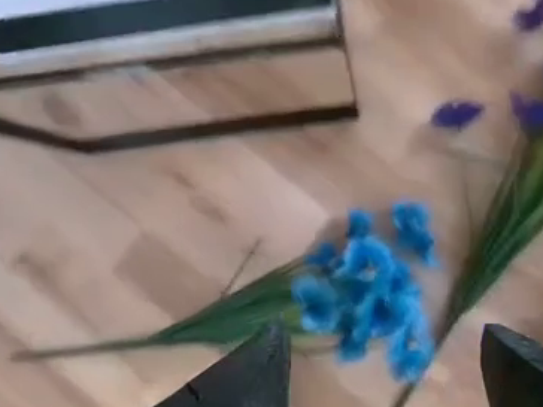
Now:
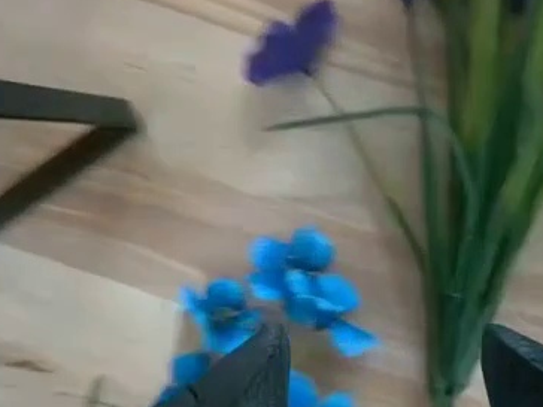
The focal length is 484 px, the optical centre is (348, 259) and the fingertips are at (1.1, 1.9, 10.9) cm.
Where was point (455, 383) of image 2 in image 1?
[466, 306]
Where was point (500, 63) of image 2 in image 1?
out of view
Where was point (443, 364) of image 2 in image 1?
[466, 292]
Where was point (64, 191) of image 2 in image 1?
[296, 130]
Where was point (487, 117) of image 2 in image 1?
[532, 187]
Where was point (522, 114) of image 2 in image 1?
out of view
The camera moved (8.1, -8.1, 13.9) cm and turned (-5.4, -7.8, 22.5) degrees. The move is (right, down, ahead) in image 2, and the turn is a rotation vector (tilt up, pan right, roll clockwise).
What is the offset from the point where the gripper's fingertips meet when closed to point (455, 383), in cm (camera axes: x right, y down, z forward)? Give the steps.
In image 1: (466, 306)
Lens distortion: small
With the camera's turn undone = (466, 306) rotated by (5.4, 7.8, -22.5) degrees = (538, 198)
Shift in y = 198 - 383 = -185 px
Pixels from centre = 198 - 259 = -61 px
Depth = (focal length * move down - pixels from centre * move ahead) / shift = (484 * (-8.1) - (-61) * 13.9) / (-185) = (-3920.4 - (-847.9)) / (-185) = -3072.5 / (-185) = 16.6 cm
Right of the camera = (x - centre x) * depth / focal length = (455 - 348) * 16.6 / 484 = 3.7 cm
Down from the camera = (y - centre y) * depth / focal length = (383 - 259) * 16.6 / 484 = 4.3 cm
From the fingertips = (right, down, depth) - fingertips = (3.7, 4.3, 16.6) - (1.1, 1.9, 10.9) = (2.6, 2.4, 5.7) cm
If I closed now, would that point be between the fingertips? no
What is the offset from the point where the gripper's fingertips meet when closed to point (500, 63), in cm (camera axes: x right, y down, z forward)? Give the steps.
In image 1: out of view, so can't triangulate
Depth by eye ~ 13.1 cm
Right of the camera = (x - centre x) * depth / focal length = (500 - 348) * 13.1 / 484 = 4.1 cm
Down from the camera = (y - centre y) * depth / focal length = (63 - 259) * 13.1 / 484 = -5.3 cm
From the fingertips = (right, down, depth) - fingertips = (4.1, -5.3, 13.1) - (1.1, 1.9, 10.9) = (3.0, -7.2, 2.2) cm
If I closed now, would that point be between the fingertips? no
